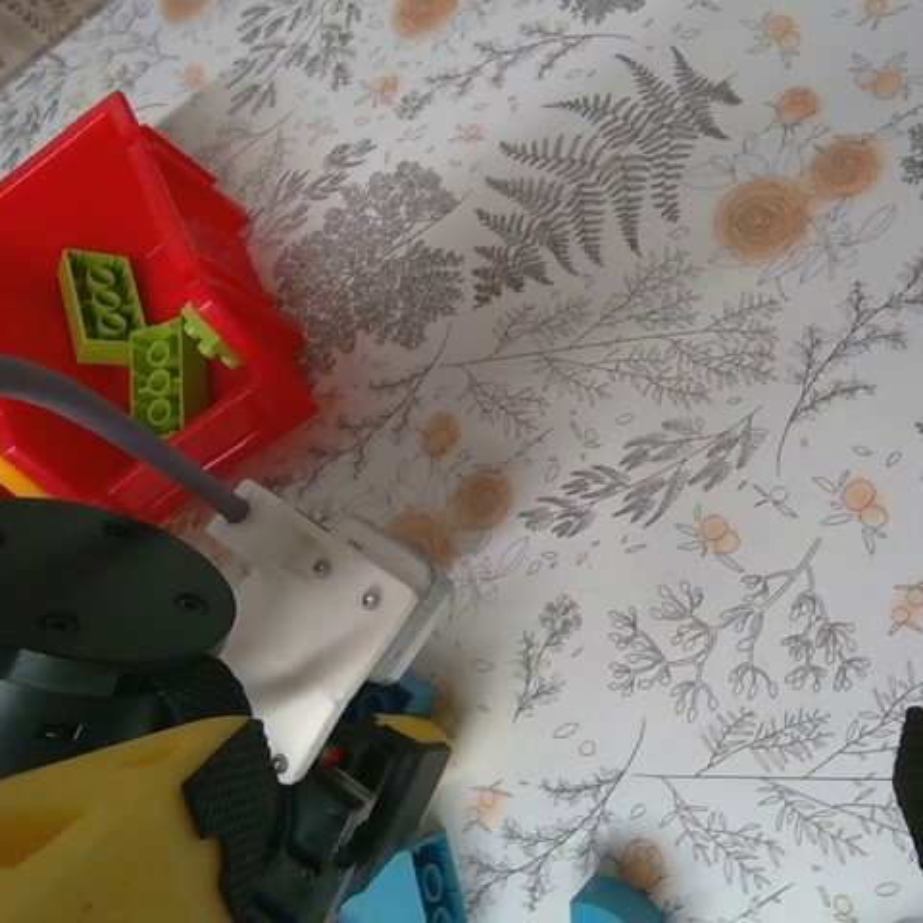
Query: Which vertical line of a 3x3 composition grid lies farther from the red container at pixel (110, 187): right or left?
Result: Right
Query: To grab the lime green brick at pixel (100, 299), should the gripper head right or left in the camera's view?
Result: Left
